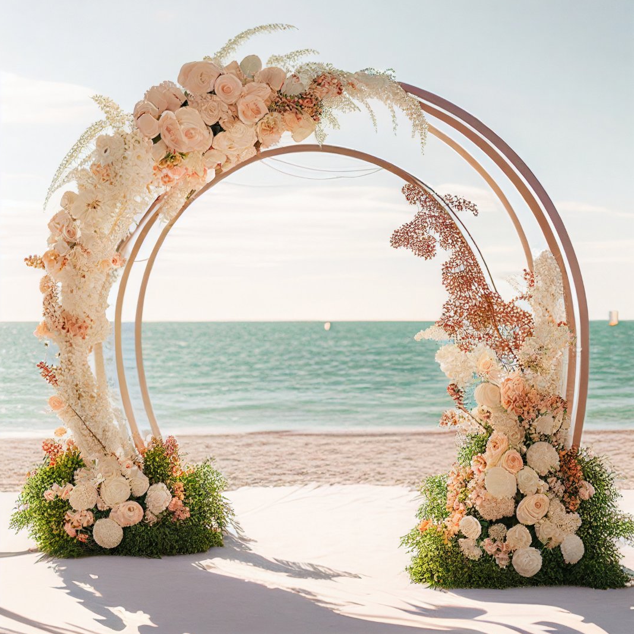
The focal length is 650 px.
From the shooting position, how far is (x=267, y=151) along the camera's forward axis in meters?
4.57

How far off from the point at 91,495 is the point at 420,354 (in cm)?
2243

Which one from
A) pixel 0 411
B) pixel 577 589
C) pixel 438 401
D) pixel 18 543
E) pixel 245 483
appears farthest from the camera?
pixel 438 401

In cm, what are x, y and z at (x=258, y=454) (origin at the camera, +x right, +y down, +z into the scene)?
(-102, 240, 1132)

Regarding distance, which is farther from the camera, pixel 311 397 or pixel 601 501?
pixel 311 397

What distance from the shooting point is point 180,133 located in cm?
379

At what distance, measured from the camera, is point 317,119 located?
12.7ft

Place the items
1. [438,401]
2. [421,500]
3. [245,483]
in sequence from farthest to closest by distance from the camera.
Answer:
[438,401] → [245,483] → [421,500]

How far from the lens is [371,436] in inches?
531

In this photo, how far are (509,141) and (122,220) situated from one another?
18.2m

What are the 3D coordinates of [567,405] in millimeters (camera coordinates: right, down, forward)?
(1512, 535, 3923)

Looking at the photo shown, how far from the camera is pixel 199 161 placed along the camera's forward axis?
3.96 m

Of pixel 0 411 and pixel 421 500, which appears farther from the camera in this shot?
pixel 0 411

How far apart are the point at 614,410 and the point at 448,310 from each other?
1508 centimetres

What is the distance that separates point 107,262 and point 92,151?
0.69 m

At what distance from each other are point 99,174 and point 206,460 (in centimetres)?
208

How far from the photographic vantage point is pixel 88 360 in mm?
4176

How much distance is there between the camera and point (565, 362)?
13.0 feet

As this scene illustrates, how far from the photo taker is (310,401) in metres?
21.1

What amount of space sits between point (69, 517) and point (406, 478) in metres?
5.22

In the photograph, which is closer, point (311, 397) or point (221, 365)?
point (311, 397)

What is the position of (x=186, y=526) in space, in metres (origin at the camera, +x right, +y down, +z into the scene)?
(-0.86, 1.38, 4.29)

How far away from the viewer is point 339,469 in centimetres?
1038
